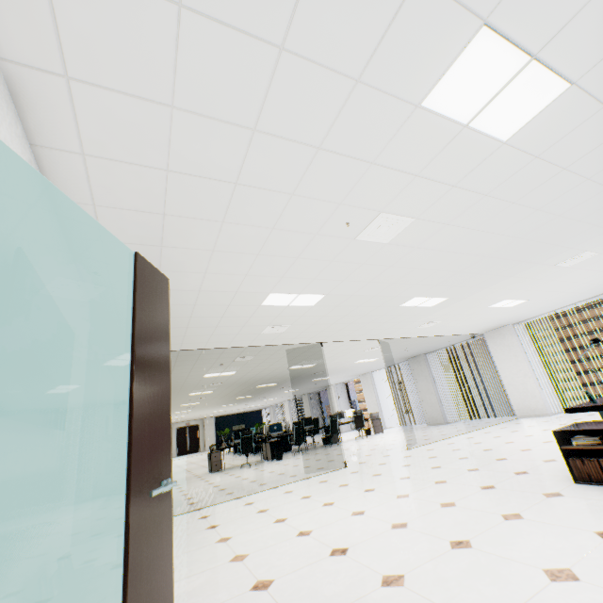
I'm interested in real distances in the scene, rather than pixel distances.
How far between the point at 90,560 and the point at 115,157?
15.9 feet

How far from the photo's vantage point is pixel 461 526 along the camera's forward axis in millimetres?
2865

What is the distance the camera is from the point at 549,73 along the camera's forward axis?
1.99 m

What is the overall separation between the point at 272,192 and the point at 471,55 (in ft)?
5.17

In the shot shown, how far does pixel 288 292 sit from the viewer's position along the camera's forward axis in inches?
181

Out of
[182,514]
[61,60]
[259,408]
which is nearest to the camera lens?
[61,60]

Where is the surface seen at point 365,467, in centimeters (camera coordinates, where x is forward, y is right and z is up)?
(654, 138, -361)

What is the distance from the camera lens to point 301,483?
20.0 ft

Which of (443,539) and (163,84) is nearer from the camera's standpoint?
(163,84)

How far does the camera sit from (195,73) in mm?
1639

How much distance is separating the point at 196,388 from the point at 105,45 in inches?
462

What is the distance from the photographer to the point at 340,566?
8.29 ft

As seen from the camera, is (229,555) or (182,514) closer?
(229,555)

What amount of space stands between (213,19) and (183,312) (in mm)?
3790

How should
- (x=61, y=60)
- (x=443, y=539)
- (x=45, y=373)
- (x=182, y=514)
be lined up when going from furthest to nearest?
(x=182, y=514) → (x=443, y=539) → (x=45, y=373) → (x=61, y=60)

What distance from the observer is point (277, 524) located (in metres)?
3.89

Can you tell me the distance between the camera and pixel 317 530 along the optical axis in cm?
342

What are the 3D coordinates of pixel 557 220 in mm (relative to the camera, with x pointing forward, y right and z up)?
(3941, 3344, 1053)

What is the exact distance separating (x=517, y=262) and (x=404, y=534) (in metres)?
4.50

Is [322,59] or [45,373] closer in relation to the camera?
[322,59]

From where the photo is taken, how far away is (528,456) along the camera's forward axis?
4969 millimetres

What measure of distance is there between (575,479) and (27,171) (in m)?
5.76

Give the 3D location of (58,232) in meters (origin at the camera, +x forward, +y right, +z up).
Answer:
(2.46, -1.98, 0.57)
